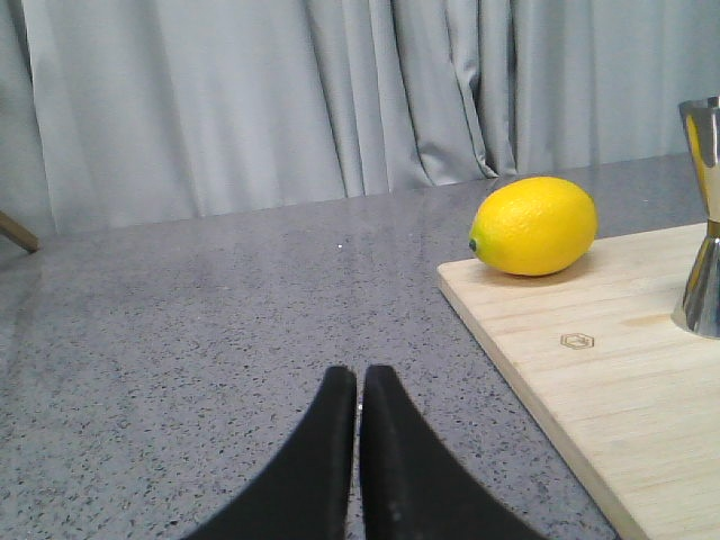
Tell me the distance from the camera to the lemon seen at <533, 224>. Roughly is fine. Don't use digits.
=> Fourteen inches
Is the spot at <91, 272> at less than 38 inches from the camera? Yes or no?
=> Yes
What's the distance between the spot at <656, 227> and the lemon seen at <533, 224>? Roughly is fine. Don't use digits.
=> Nine inches
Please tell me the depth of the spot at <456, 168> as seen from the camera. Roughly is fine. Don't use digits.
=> Twenty-nine inches
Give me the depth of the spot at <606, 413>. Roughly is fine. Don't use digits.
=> Nine inches
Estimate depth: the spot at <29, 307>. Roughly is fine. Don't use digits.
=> Nineteen inches
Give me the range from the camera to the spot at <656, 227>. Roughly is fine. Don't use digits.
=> Twenty inches
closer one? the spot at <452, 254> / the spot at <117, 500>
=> The spot at <117, 500>
